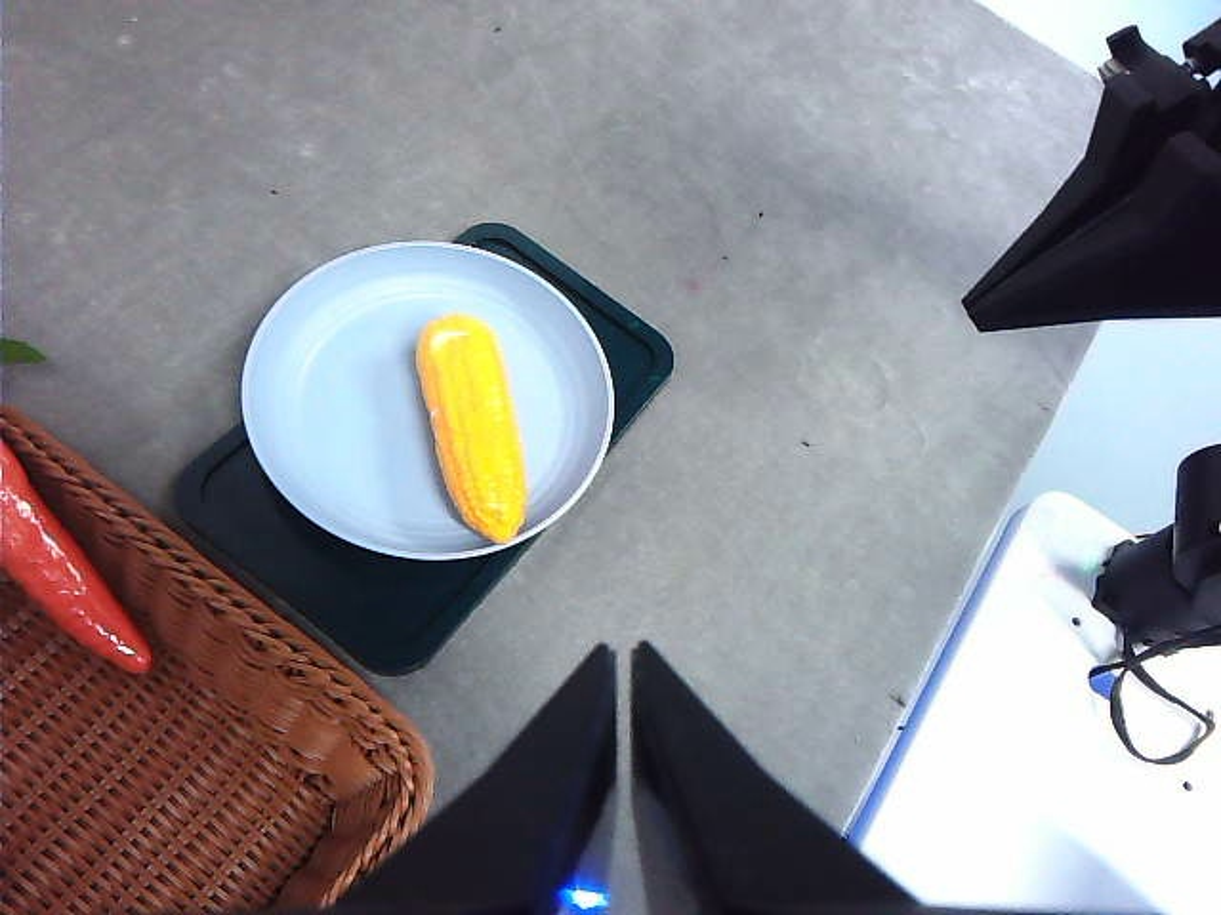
The cob at pixel (472, 426): how wide?
47 millimeters.
Estimate the actual length of the cob at pixel (472, 426).
138 millimeters.
Tell me the distance from the camera to the plate at pixel (334, 408).
498 millimeters.
